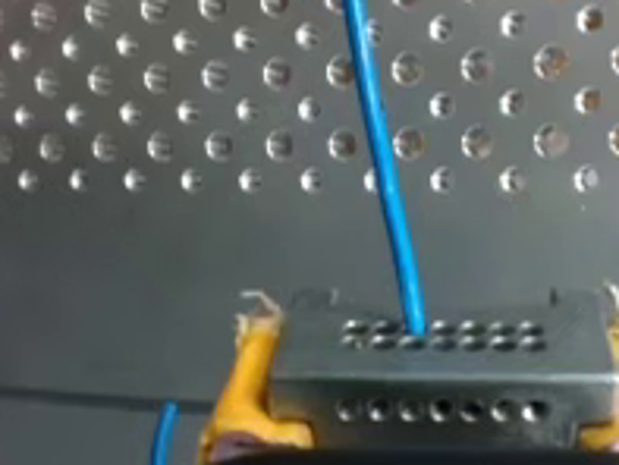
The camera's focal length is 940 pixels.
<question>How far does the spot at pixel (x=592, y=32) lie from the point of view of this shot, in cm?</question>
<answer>about 25.0 cm</answer>
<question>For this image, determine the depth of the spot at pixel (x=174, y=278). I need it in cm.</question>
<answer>about 30.4 cm</answer>
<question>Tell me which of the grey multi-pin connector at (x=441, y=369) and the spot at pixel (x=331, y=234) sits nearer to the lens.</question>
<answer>the grey multi-pin connector at (x=441, y=369)</answer>
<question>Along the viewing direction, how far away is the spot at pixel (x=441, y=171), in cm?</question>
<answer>about 27.9 cm</answer>
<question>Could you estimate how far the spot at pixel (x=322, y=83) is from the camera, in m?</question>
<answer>about 0.279 m</answer>
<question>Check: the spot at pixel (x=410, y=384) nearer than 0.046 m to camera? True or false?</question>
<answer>false</answer>
